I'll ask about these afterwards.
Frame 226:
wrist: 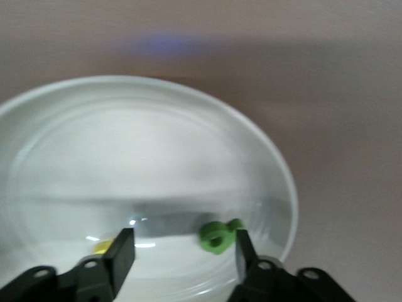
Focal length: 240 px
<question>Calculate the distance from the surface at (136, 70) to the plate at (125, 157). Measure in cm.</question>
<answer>The actual distance between the surface at (136, 70) and the plate at (125, 157) is close to 5.1cm.</answer>
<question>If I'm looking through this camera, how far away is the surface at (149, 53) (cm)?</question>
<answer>The surface at (149, 53) lies at roughly 12.7cm from the camera.</answer>
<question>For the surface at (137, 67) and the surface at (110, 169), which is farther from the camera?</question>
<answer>Of the pair the surface at (137, 67) and the surface at (110, 169), the one farther out is the surface at (110, 169).</answer>
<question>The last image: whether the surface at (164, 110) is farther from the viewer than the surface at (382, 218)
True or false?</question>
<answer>False</answer>
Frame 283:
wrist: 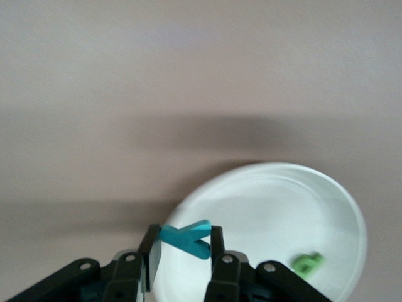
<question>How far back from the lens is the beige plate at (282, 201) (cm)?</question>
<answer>The distance between the lens and the beige plate at (282, 201) is 23.2cm.</answer>
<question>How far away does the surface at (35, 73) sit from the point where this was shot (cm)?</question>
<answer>The surface at (35, 73) lies at roughly 18.2cm from the camera.</answer>
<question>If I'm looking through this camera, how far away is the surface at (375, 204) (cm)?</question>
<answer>The distance from the camera to the surface at (375, 204) comes out to 25.5cm.</answer>
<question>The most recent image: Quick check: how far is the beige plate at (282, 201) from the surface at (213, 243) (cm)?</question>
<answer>A straight line from the beige plate at (282, 201) to the surface at (213, 243) would be 12.1cm long.</answer>
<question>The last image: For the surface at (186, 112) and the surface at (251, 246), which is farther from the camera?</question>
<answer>Out of the surface at (186, 112) and the surface at (251, 246), the one further from the camera is the surface at (251, 246).</answer>
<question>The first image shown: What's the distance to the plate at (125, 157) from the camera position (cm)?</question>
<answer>Along the camera's viewing axis, the plate at (125, 157) is 14.7cm out.</answer>
